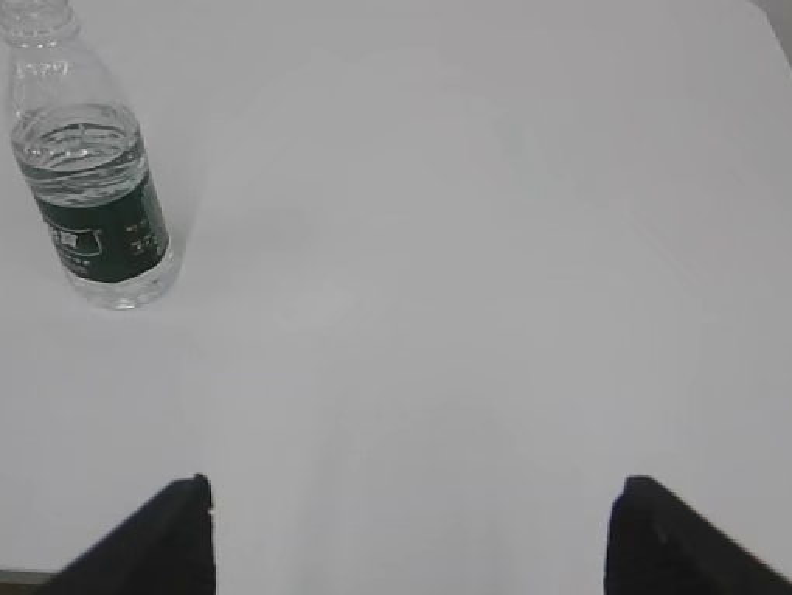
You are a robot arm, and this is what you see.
- which direction should the gripper slide sideways so it gets closer to the green label at (111, 241)?
- Left
- Should the robot shift its gripper right or left to make more space between the gripper and the bottle at (73, 125)?
- Right
- Is 5 in of forward travel enough to carry the fingertips beyond the point where they line up with the green label at (111, 241)? (yes/no)
- No
- Image-space vertical direction of the green label at (111, 241) relative to the bottle at (73, 125): up or down?
- Down
